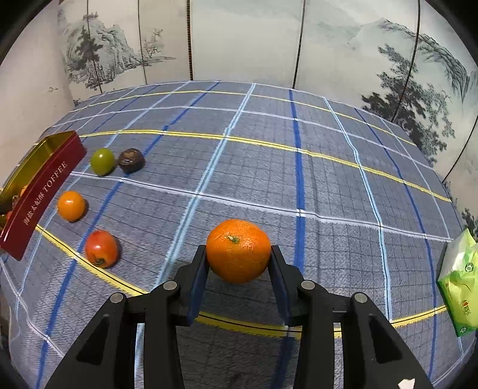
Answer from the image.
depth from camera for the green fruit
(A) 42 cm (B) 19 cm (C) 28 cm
B
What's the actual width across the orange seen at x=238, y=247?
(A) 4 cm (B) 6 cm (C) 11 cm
A
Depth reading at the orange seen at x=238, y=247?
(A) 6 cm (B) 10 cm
B
